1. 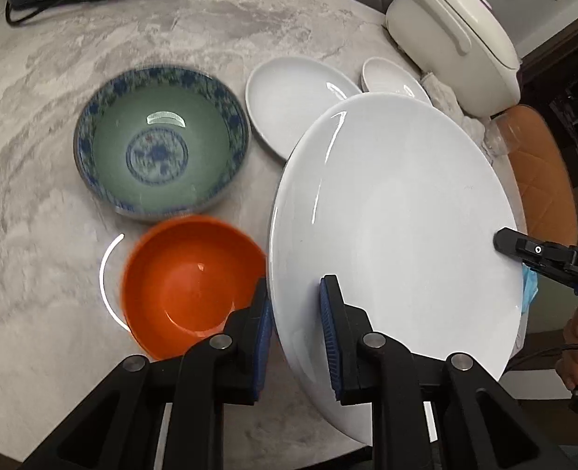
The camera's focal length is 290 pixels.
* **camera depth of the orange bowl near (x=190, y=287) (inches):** 9.2
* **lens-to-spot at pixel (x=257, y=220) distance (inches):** 11.0
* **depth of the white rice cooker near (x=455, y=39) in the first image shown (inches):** 13.8
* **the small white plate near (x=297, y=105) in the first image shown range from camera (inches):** 13.1
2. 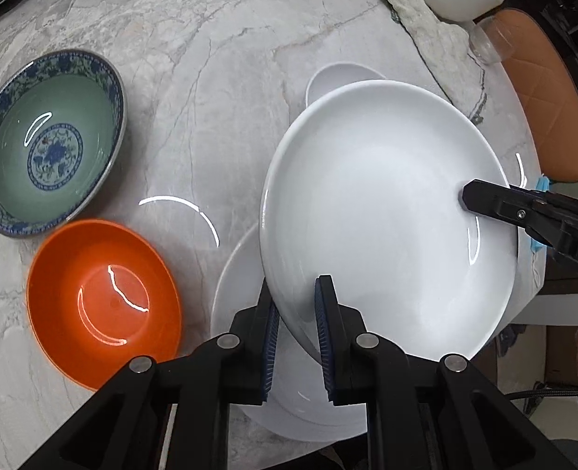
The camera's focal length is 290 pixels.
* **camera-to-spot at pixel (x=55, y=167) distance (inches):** 6.9
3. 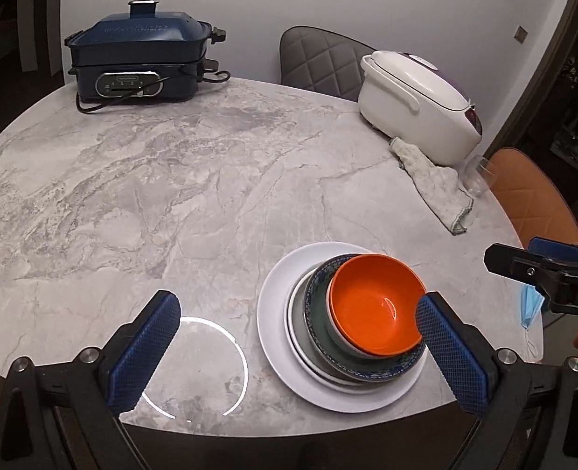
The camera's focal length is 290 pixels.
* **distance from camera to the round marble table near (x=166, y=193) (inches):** 15.9
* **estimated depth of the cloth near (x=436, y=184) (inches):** 22.3
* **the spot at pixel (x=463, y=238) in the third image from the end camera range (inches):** 7.7
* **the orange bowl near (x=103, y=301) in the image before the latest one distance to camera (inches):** 7.1
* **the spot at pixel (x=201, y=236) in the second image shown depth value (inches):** 8.5
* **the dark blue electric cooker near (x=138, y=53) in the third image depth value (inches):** 17.1
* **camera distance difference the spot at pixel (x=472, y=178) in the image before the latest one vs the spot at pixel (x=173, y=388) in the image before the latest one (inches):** 3.3
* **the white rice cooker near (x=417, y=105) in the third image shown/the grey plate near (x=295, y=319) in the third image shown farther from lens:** white rice cooker
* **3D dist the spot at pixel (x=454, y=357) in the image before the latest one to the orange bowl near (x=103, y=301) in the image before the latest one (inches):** 8.6
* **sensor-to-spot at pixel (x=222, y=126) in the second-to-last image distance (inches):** 9.0
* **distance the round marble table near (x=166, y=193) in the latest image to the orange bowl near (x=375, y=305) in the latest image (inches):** 12.9
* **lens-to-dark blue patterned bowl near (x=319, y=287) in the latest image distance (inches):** 11.4
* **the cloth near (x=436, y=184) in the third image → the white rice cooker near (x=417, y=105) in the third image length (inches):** 7.0
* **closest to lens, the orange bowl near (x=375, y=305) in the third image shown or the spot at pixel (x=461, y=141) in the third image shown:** orange bowl near (x=375, y=305) in the third image shown
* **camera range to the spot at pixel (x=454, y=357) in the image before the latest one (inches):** 2.5
